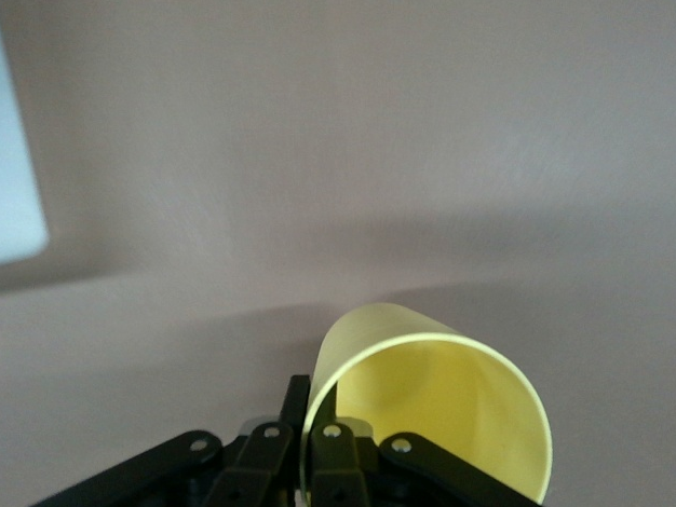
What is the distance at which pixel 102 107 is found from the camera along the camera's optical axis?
222 millimetres

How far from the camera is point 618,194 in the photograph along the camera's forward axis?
0.823 feet

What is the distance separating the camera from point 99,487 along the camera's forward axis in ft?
0.30

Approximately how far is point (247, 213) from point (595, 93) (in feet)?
0.70

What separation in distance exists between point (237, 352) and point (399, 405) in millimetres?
95

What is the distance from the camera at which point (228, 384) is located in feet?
0.78

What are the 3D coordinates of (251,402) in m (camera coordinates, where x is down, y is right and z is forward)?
(0.086, -0.050, 0.240)

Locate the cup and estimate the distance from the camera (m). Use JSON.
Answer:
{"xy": [442, 396], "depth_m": 0.191}

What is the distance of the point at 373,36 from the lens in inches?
9.13

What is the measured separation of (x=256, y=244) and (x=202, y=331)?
58 millimetres

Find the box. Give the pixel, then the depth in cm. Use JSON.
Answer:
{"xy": [12, 158], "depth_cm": 22.1}

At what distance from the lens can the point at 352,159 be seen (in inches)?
9.28

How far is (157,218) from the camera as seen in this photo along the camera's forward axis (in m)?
0.23

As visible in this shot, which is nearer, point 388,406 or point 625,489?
point 388,406

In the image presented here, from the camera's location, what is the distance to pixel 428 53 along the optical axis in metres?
0.23

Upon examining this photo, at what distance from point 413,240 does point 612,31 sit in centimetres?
16.8

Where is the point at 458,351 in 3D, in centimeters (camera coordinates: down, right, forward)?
(4.4, 5.4, 18.7)

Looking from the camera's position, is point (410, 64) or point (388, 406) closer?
point (388, 406)
